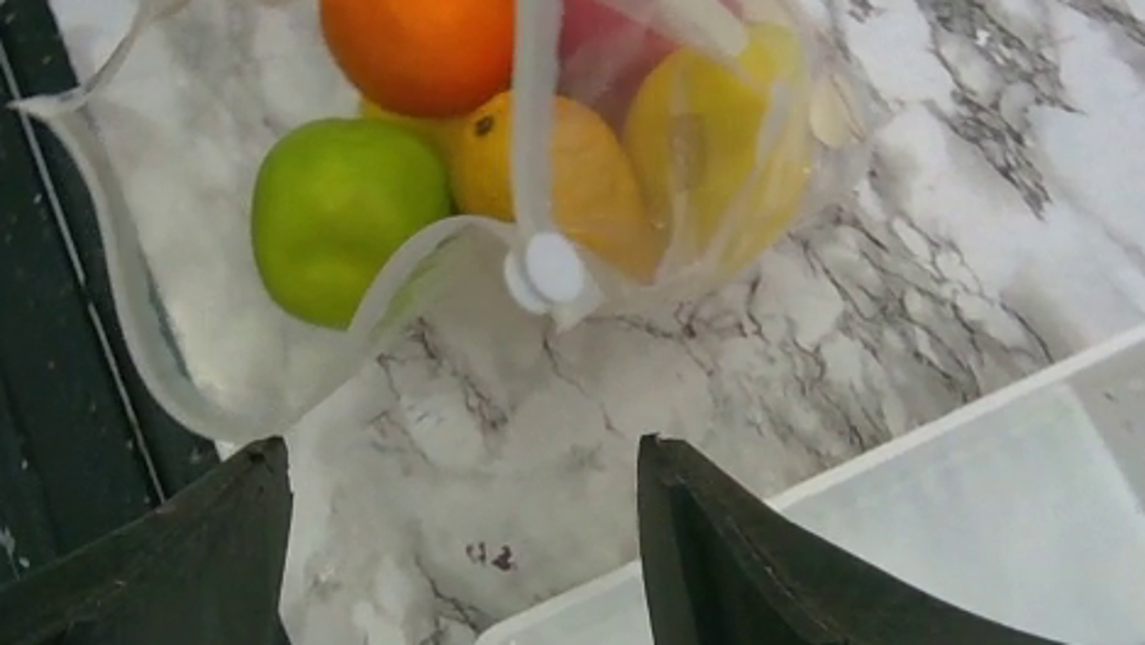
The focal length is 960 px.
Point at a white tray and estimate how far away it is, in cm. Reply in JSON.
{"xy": [1092, 509], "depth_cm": 39.7}
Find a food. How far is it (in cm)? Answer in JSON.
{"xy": [343, 186], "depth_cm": 29.8}
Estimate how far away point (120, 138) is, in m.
0.444
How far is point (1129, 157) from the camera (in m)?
0.436
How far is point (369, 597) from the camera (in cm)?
39.5
